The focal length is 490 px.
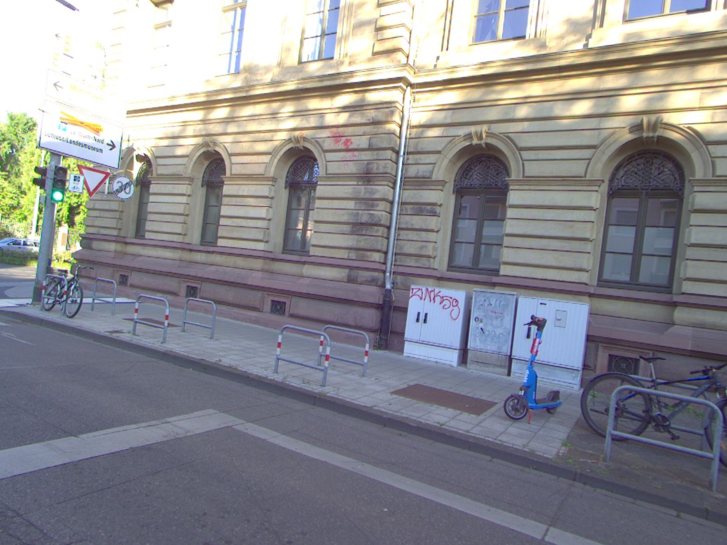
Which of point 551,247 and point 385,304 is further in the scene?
point 385,304

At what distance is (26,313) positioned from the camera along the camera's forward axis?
10.0m

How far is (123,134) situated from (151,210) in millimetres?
2280

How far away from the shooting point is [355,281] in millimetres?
10666

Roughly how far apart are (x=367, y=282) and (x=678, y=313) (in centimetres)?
568

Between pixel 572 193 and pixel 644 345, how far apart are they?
9.25 ft

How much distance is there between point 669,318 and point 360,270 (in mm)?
5850

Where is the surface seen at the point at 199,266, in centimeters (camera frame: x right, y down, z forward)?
(-463, -16, 1378)

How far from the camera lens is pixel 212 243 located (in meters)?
14.0

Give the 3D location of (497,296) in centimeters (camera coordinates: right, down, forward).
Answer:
(243, 43, 882)

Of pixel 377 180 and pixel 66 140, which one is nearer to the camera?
pixel 377 180

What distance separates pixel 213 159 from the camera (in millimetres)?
13913

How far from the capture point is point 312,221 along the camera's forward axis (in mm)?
11392

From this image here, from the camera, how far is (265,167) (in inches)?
485

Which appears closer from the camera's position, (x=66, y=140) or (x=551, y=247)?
(x=551, y=247)

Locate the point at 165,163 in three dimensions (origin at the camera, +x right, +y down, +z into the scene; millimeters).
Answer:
(-5835, -3083, 14426)

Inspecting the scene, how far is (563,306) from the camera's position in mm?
8243

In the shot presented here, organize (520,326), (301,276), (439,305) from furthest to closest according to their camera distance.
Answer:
(301,276) > (439,305) > (520,326)

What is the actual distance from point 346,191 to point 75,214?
44811 millimetres

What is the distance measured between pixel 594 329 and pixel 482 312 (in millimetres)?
1895

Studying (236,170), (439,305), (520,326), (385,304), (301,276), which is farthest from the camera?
(236,170)

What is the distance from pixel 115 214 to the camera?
15.5 metres

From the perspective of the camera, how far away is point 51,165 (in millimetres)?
42687
